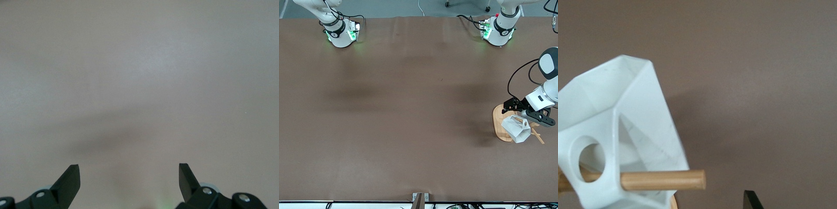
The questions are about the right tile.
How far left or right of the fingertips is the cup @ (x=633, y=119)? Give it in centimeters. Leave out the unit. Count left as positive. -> +2.6
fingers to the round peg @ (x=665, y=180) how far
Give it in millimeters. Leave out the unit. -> 75
